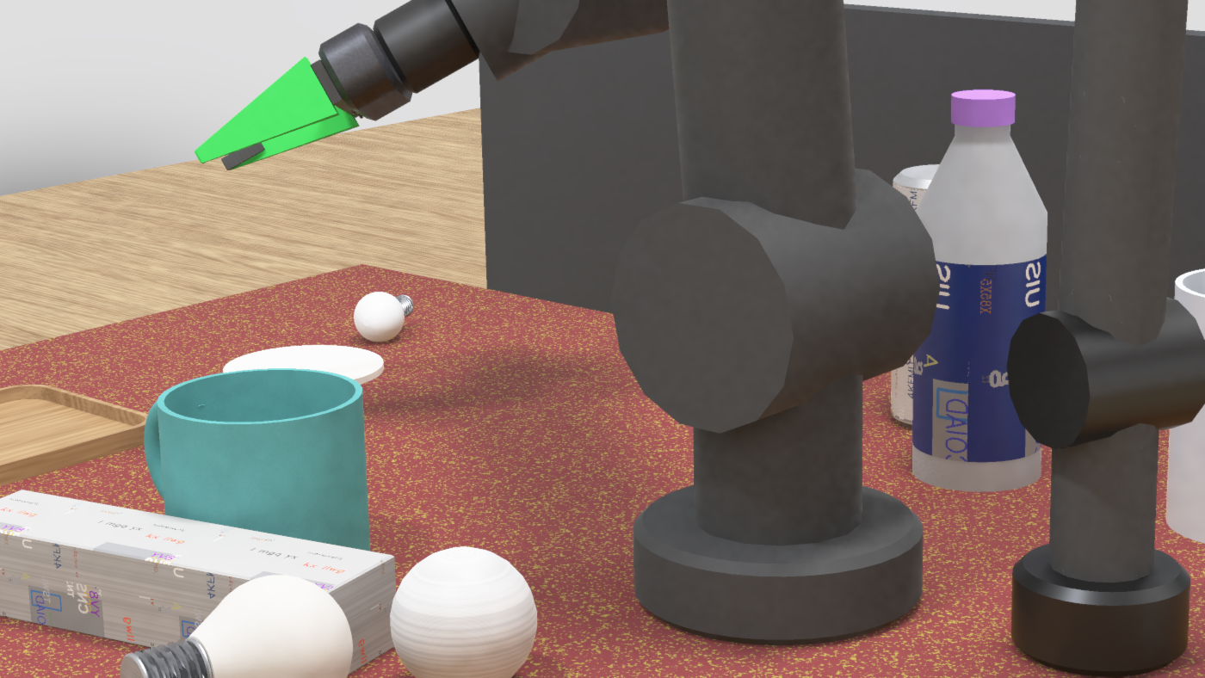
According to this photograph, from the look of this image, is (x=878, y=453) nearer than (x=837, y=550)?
No

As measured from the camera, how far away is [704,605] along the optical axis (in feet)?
3.15

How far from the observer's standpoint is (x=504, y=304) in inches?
60.45

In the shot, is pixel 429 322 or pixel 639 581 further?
pixel 429 322

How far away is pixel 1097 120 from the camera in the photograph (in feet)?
2.88

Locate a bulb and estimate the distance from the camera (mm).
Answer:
(381,315), 1431 mm

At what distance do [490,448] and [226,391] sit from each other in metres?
0.20

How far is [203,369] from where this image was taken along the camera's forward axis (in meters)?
1.40

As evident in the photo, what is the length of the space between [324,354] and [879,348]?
1.704 feet

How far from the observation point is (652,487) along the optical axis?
3.810ft

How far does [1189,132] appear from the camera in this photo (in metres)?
1.35

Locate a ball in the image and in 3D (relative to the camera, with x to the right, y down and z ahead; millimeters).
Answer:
(463, 616), at (-52, 104, 888)

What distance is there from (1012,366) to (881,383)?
405 mm

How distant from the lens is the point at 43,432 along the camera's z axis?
1.27 meters

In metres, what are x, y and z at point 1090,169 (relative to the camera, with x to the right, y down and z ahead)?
(0.182, -0.063, 0.884)

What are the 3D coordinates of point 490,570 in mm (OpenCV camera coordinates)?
(-43, 88, 900)

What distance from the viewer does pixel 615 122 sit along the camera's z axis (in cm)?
165.0

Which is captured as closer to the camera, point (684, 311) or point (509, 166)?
point (684, 311)

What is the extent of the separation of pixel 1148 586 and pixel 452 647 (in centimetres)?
27.0
